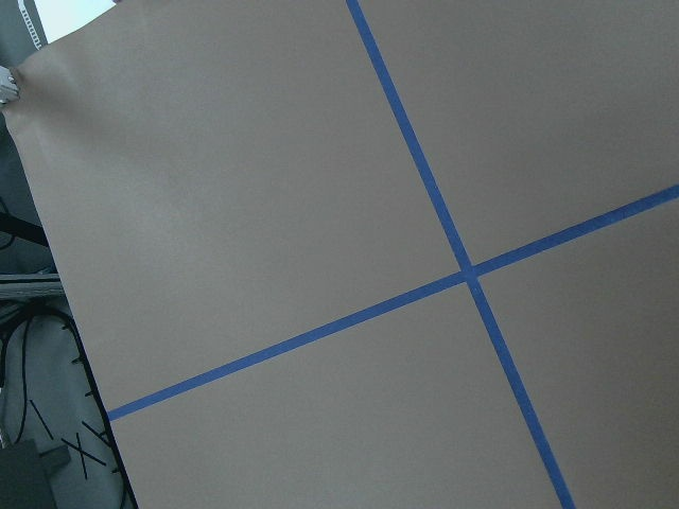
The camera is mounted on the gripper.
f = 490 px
Based on this photo, what's the distance between the spot at pixel [500, 282] and the spot at pixel [334, 66]?
1. 4.8 inches
2. 9.7 inches
3. 6.9 inches
4. 13.8 inches
-> 2. 9.7 inches
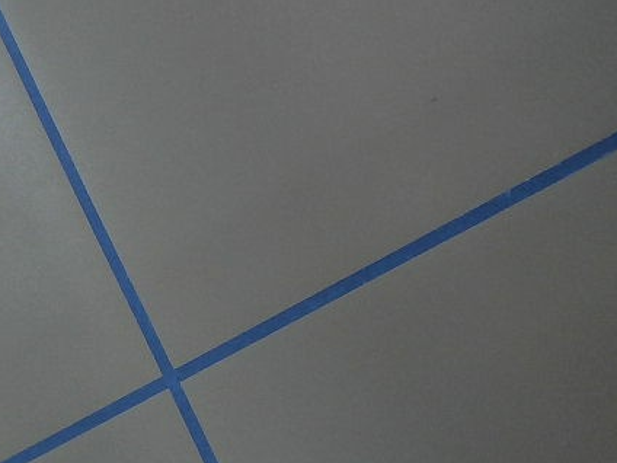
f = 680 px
Based on this photo, what's the distance between the spot at pixel [77, 182] and the spot at pixel [69, 238]?
1. 1.7 inches
2. 3.6 inches
-> 1. 1.7 inches
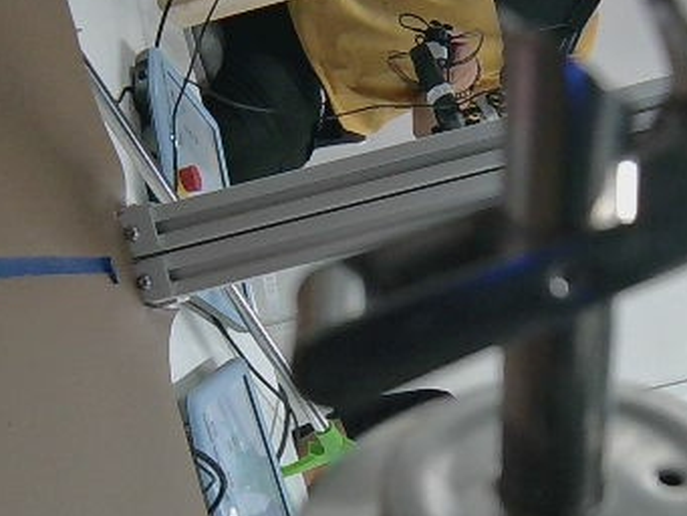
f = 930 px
Based on this photo, what's the distance between the spot at pixel [57, 85] and the spot at pixel [472, 492]?
1. 20.6 inches
2. 44.3 inches
3. 30.2 inches
-> 1. 20.6 inches
